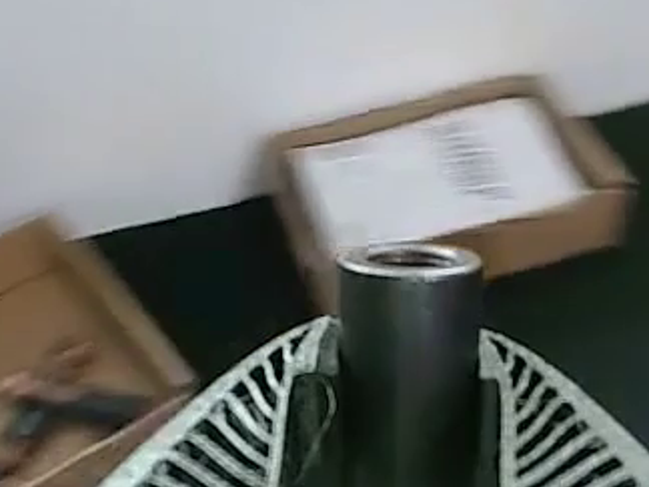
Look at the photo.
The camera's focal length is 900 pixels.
Which of the spot at pixel <21, 283> and the spot at pixel <601, 485> is at the greater distance from the camera?
Answer: The spot at pixel <21, 283>.
I want to know how far the spot at pixel <45, 427> is from the camera.
Answer: 489 mm.
Depth reading at the spot at pixel <563, 111>?
Answer: 547 mm.
distance camera the spot at pixel <67, 161>
Answer: 524 mm.
The spot at pixel <207, 171> is how far from the camera?
Answer: 554 mm.
Looking at this photo, what's the depth of the spot at pixel <465, 33>?
Answer: 530 mm.
